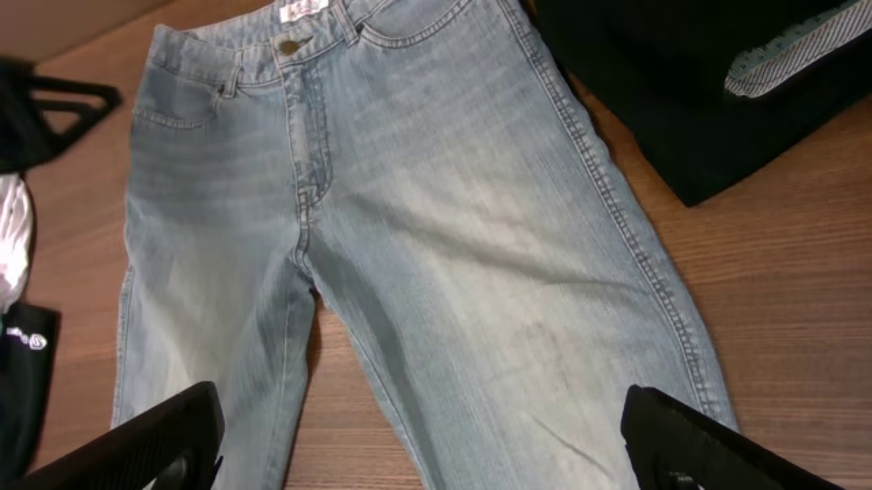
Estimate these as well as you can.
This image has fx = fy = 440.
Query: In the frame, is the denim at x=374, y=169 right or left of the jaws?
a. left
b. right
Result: a.
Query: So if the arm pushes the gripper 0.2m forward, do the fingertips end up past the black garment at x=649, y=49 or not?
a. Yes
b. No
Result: b.
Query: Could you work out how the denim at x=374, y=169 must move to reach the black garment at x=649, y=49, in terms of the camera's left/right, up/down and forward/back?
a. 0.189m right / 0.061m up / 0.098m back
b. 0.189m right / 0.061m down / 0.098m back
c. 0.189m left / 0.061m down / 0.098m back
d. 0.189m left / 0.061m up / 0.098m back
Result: a.
